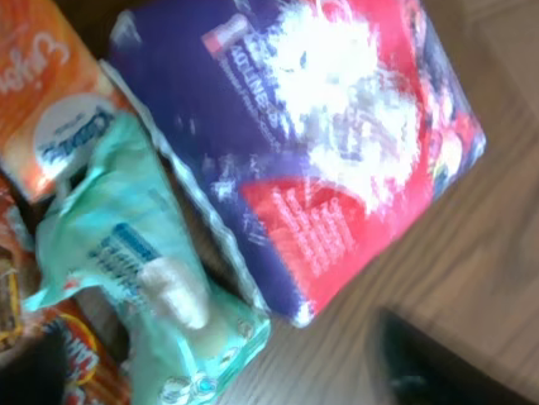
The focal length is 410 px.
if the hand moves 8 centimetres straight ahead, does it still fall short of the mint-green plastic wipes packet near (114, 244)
no
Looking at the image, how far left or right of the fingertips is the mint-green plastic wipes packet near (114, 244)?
That's 4 centimetres left.
